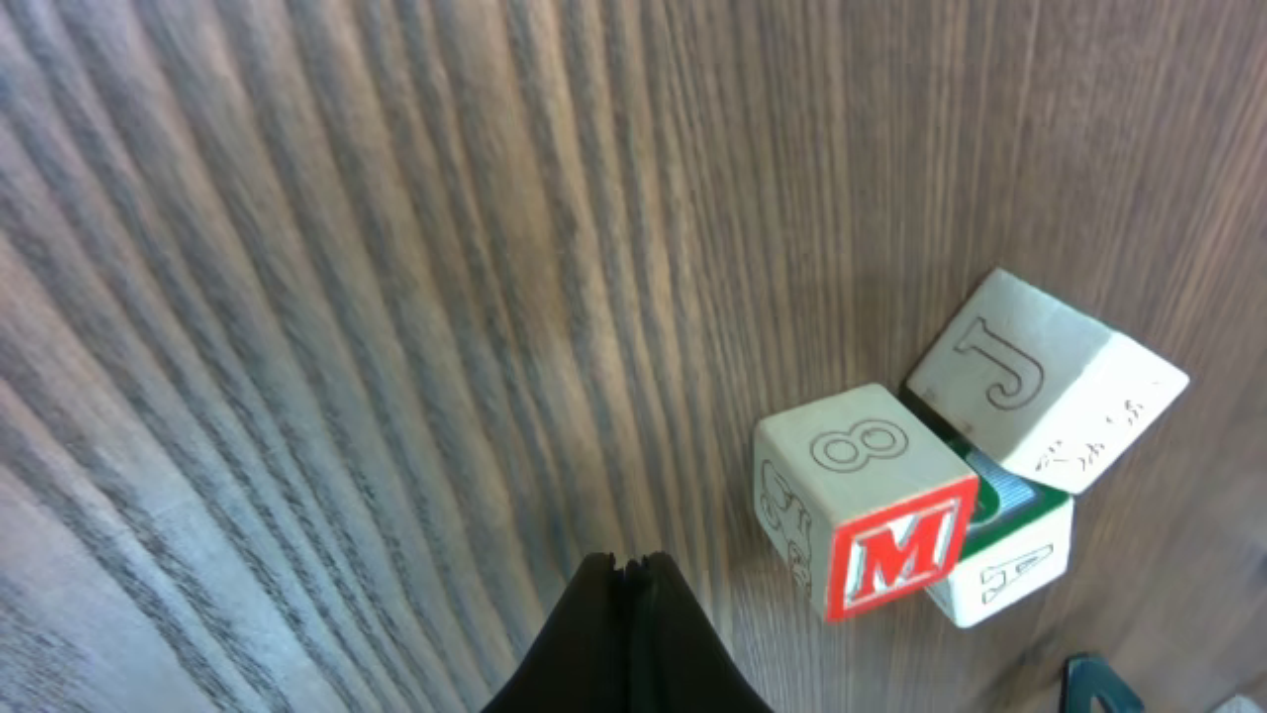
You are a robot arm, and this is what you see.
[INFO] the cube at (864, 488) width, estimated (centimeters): 4
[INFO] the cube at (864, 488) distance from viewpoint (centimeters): 11
